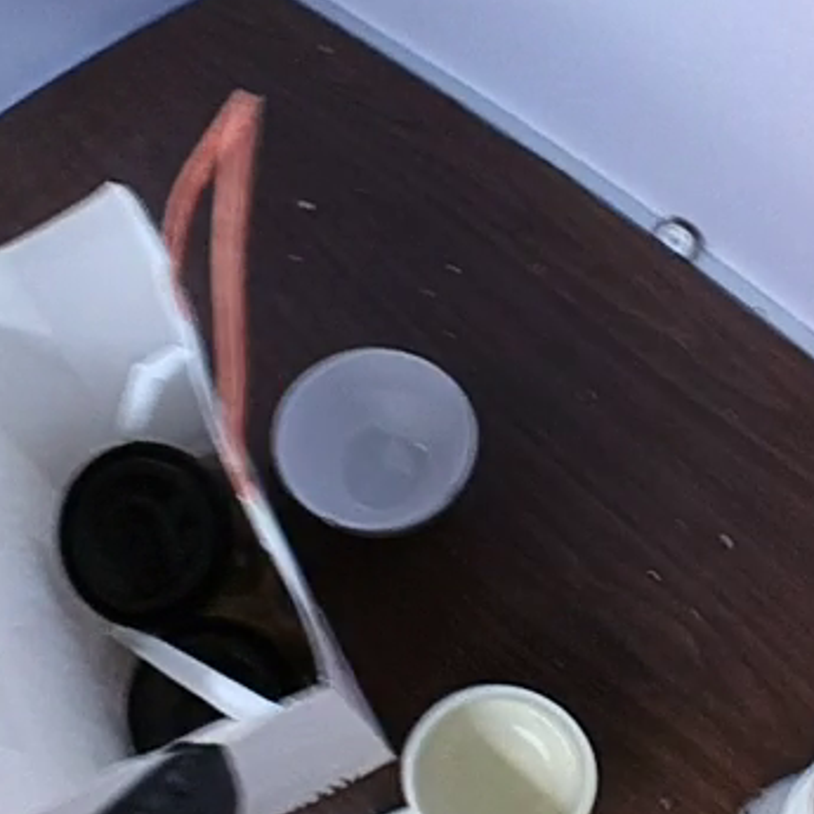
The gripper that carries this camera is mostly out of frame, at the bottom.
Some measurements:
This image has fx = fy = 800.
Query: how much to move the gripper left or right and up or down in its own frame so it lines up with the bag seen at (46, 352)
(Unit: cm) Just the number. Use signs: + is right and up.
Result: [-21, -3]
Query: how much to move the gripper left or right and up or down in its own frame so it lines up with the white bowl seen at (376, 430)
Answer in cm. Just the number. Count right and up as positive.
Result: [-9, -15]
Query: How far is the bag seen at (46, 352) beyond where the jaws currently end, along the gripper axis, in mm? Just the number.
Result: 221
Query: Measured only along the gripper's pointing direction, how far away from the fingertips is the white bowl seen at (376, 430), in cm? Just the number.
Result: 39
